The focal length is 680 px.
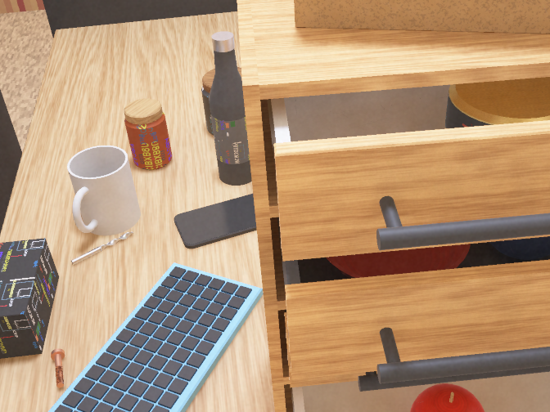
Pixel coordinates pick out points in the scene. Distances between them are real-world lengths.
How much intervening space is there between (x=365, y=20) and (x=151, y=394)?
47.9cm

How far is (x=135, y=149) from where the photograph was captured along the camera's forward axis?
3.506 feet

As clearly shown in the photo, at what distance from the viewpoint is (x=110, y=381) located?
29.45 inches

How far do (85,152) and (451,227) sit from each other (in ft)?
2.388

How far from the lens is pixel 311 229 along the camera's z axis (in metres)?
0.374

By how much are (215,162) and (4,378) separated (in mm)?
464

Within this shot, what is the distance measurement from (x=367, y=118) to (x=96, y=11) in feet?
3.948

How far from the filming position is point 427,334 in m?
0.409

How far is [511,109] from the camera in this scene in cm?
43.4

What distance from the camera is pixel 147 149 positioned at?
1.062 metres

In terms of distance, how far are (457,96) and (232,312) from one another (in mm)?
451

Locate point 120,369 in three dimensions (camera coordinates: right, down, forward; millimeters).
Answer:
(-170, 180, 760)

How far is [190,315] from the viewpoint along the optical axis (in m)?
0.817

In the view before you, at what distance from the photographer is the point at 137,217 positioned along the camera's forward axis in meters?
0.991

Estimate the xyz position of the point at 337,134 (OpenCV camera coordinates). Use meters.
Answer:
(0.045, -0.051, 0.487)

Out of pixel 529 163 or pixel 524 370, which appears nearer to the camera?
pixel 529 163

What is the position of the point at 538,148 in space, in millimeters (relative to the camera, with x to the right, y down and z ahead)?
(138, -30, 350)

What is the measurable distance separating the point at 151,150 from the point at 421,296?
0.743 m

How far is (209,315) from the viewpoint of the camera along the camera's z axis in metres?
0.816
